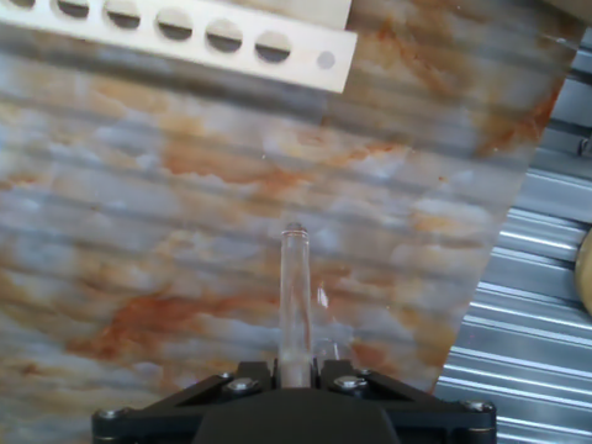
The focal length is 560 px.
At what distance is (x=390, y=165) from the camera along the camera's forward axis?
0.453 metres

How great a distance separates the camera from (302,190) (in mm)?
464

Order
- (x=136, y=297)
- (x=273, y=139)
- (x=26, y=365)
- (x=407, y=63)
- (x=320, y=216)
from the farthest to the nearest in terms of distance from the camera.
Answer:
(x=26, y=365)
(x=136, y=297)
(x=320, y=216)
(x=273, y=139)
(x=407, y=63)

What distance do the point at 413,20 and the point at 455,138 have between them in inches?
3.93

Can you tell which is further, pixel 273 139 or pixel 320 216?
pixel 320 216

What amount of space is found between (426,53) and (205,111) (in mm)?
171

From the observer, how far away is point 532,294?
522 mm

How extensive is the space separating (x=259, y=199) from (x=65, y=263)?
18.4 centimetres

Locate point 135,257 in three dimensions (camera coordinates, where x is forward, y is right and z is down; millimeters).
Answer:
(495, -142, 31)

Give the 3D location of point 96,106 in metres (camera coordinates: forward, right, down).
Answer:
(0.428, -0.152, -0.088)

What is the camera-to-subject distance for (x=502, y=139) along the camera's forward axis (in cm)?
44.2

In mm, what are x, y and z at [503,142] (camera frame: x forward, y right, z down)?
(443, 166, -64)

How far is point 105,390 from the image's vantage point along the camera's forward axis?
0.573m

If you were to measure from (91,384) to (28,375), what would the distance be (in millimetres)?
61

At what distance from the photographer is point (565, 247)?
49.4 centimetres

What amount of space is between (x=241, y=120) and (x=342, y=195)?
105 mm

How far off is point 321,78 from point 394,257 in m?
0.213

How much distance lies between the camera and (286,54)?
1.102 feet

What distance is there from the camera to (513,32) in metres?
0.401

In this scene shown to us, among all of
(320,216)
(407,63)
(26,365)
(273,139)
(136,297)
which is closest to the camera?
(407,63)

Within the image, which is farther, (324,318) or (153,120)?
(324,318)

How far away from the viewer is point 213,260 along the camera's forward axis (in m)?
0.498

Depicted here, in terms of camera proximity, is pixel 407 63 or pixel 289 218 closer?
pixel 407 63
